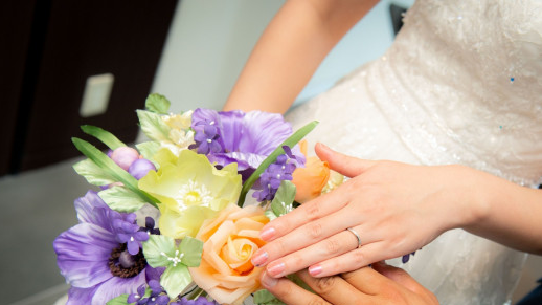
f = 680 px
**Question:** How wide must the gripper open to fit around the orange rose seen at column 230, row 254 in cm?
**Answer:** 7.1 centimeters wide.

